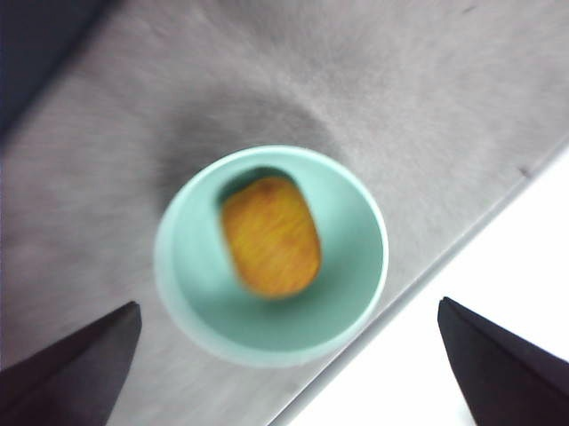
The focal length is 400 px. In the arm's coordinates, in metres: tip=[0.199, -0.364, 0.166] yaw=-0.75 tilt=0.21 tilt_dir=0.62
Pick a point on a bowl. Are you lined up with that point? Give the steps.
Bowl: pixel (356, 292)
Spot straight below the gripper: (285, 238)
Gap right in the picture ≈ 0.041 m
Gap up in the picture ≈ -0.034 m
Picture right, in the arm's axes = (cos(yaw), sin(yaw)) = (cos(-0.75), sin(-0.75)) = (0.732, -0.682)
Picture up, in the arm's axes = (-sin(yaw), cos(yaw)) = (0.682, 0.732)
Move = gap right * picture right + gap up * picture up = 0.041 * (0.732, -0.682) + (-0.034) * (0.682, 0.732) = (0.007, -0.053) m
Target = tip + move = (0.199, -0.364) + (0.007, -0.053) = (0.206, -0.417) m
Distance to move = sqrt(0.007^2 + (-0.053)^2) = 0.053 m
Lined up (within 0.02 m)? 0.053 >= 0.02, so no
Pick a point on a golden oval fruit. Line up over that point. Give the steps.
Golden oval fruit: pixel (270, 236)
Spot straight below the gripper: (285, 238)
Gap right in the picture ≈ -0.008 m
Gap up in the picture ≈ 0.001 m
Picture right, in the arm's axes = (cos(yaw), sin(yaw)) = (cos(-0.75), sin(-0.75)) = (0.732, -0.682)
Picture up, in the arm's axes = (-sin(yaw), cos(yaw)) = (0.682, 0.732)
Move = gap right * picture right + gap up * picture up = -0.008 * (0.732, -0.682) + 0.001 * (0.682, 0.732) = (-0.005, 0.006) m
Target = tip + move = (0.199, -0.364) + (-0.005, 0.006) = (0.194, -0.358) m
Distance to move = sqrt((-0.005)^2 + 0.006^2) = 0.008 m
Lined up already (within 0.02 m)? 0.008 < 0.02, so yes
